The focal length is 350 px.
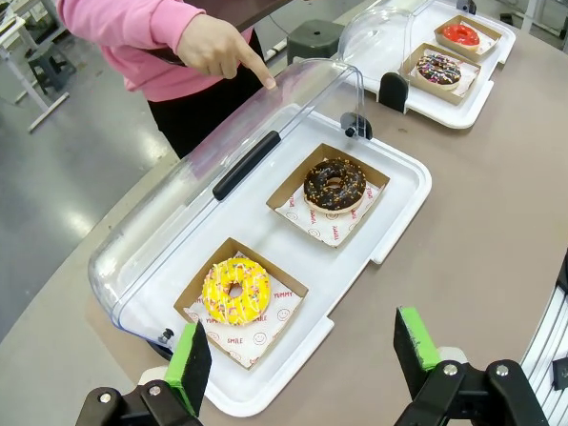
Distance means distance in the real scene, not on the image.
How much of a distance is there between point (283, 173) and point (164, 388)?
0.491 meters

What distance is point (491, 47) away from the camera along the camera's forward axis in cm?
64.4

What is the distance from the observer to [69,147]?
7.120ft

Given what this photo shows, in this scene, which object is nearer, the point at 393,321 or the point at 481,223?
the point at 393,321

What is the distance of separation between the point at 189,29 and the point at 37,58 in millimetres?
3229

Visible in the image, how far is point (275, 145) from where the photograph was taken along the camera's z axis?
359mm

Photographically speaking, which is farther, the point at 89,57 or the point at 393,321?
the point at 89,57

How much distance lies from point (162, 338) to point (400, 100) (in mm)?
549

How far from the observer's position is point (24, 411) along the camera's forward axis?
1.258 m

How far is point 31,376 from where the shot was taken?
135.5 centimetres

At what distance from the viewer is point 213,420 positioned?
0.396 metres

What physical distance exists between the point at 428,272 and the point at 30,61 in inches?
142.42

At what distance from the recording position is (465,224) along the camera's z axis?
18.72 inches

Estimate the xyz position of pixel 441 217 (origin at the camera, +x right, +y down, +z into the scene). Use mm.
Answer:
(240, 7, 488)

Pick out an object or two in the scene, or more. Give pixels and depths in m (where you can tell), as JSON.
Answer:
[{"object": "clear domed lid", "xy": [178, 203]}, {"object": "white plastic display tray", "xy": [401, 203], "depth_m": 0.504}, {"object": "printed paper liner", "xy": [320, 227], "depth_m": 0.508}]

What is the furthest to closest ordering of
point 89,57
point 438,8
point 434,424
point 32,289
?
point 89,57, point 32,289, point 438,8, point 434,424

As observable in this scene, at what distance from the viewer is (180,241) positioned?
333 millimetres

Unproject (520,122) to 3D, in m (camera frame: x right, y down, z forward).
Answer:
(0.466, -0.181, 0.550)
